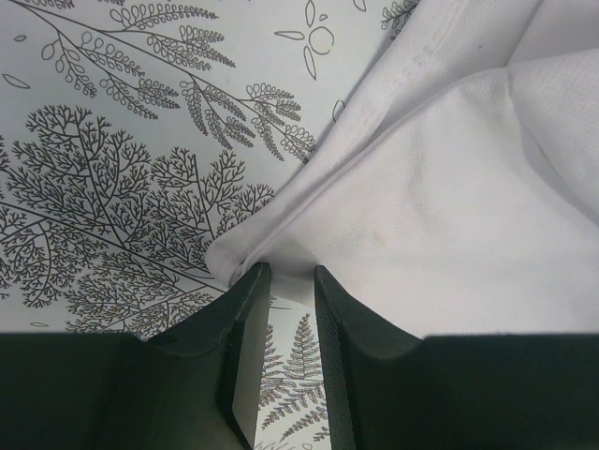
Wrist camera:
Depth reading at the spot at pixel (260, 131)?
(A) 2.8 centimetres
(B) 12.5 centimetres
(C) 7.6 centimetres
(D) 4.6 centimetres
B
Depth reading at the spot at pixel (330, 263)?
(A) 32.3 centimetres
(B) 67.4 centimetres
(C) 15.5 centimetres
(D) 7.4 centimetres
C
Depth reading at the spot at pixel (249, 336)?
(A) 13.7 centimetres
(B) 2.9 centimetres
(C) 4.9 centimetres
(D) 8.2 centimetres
D
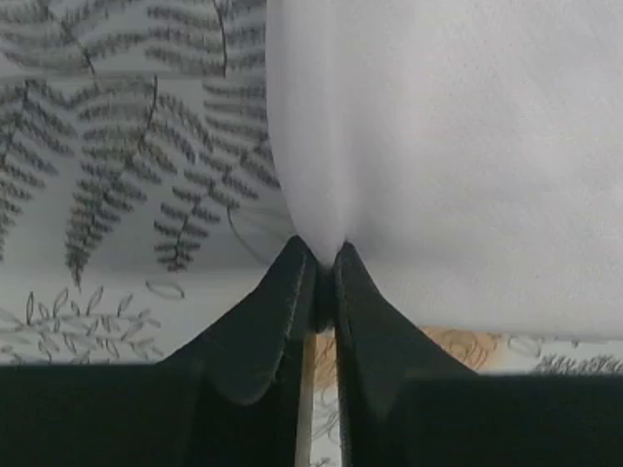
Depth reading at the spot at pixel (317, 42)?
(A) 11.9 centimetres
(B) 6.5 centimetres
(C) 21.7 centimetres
A
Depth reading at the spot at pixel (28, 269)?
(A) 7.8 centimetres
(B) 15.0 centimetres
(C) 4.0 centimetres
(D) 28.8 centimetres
B
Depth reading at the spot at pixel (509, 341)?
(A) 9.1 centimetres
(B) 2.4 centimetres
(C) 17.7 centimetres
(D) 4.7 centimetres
C
